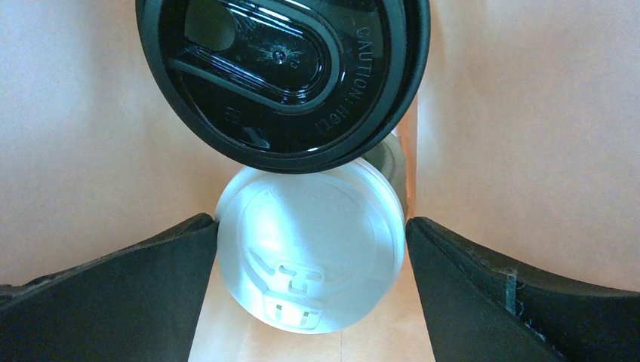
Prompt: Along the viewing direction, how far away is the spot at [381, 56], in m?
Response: 0.101 metres

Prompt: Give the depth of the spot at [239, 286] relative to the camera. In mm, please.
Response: 147 millimetres

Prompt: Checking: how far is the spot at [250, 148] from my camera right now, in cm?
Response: 12.0 centimetres

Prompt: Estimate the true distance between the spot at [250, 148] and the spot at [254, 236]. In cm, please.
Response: 4.3 centimetres

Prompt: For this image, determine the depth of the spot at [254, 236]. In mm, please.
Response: 142 millimetres

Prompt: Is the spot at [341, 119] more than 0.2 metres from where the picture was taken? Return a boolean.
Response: false

